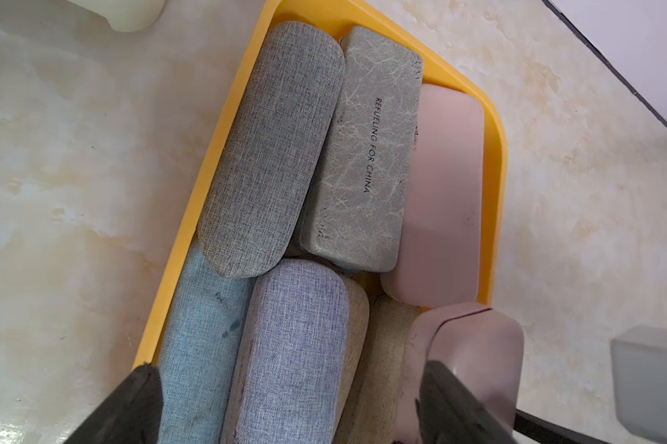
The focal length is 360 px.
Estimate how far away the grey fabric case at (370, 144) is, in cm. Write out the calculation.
Actual size ≈ 15.9 cm
Edges: (341, 265), (395, 42)
Size in the image = sqrt((395 - 341)^2 + (265 - 42)^2) = 229 px
Depth = focal length * actual size / size in the image = 360 * 15.9 / 229 = 25.0 cm
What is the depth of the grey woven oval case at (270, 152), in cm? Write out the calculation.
Actual size ≈ 15.7 cm
Edges: (228, 277), (314, 27)
Size in the image = sqrt((314 - 228)^2 + (277 - 27)^2) = 264 px
Depth = focal length * actual size / size in the image = 360 * 15.7 / 264 = 21.4 cm
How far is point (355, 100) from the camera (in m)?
0.249
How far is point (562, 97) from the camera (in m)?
0.496
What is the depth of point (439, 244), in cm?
27.0
